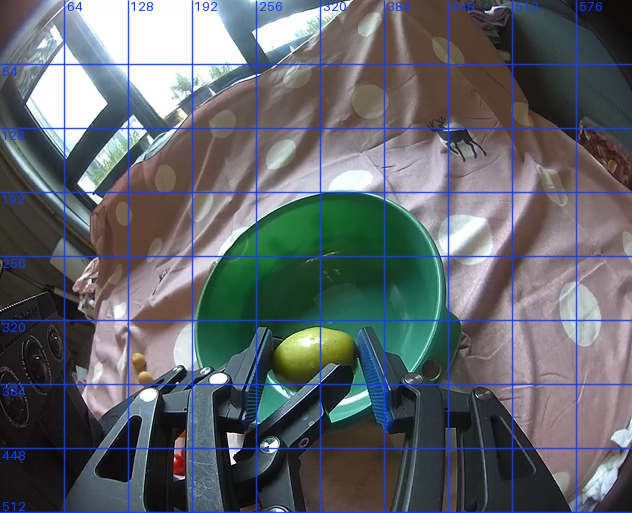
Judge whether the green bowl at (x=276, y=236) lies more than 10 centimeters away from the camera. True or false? true
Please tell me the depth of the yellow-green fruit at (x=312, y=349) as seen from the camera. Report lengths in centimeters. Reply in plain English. It's 11 centimeters away.
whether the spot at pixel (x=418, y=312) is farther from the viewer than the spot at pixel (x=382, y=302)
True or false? false
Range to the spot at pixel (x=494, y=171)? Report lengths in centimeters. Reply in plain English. The depth is 25 centimeters.
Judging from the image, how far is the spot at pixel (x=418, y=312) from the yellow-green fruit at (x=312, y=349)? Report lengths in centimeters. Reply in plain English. 11 centimeters or so.
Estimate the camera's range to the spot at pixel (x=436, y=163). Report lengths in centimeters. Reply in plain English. Depth: 29 centimeters.
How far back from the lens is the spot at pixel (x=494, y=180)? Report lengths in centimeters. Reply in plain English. The depth is 25 centimeters.
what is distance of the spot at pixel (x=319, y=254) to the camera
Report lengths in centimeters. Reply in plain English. 27 centimeters from the camera.
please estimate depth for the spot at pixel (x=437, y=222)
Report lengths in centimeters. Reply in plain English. Depth: 24 centimeters.
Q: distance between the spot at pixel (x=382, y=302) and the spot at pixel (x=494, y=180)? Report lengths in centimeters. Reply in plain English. approx 24 centimeters
